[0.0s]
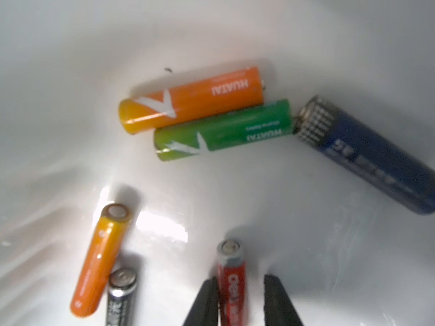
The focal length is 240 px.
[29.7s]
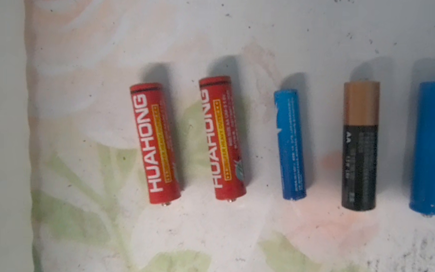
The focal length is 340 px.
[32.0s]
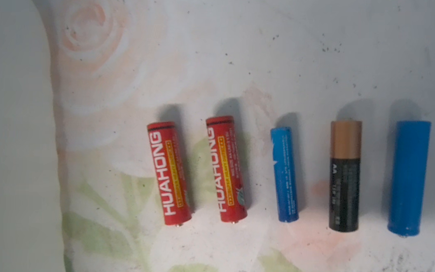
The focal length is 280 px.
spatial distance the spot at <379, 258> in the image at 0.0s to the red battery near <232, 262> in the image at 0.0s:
5.6 centimetres
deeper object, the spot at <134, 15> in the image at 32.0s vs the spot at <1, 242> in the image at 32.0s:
The spot at <134, 15> in the image at 32.0s
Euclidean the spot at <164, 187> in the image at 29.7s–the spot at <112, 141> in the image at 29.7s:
3.6 centimetres
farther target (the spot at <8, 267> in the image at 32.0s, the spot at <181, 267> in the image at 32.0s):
The spot at <181, 267> in the image at 32.0s
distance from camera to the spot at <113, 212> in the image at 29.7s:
16.7 centimetres
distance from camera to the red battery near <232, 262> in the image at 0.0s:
8.6 centimetres
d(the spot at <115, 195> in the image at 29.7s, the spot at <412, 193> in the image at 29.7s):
13.3 centimetres
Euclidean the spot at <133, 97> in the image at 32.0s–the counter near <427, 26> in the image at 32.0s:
14.6 centimetres
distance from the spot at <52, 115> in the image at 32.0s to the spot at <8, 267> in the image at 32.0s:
7.2 centimetres
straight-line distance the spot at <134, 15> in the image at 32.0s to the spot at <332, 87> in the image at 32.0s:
10.4 centimetres
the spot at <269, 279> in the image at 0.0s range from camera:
9.2 centimetres
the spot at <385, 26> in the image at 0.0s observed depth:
6.3 centimetres
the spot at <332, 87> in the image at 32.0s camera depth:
12.9 centimetres
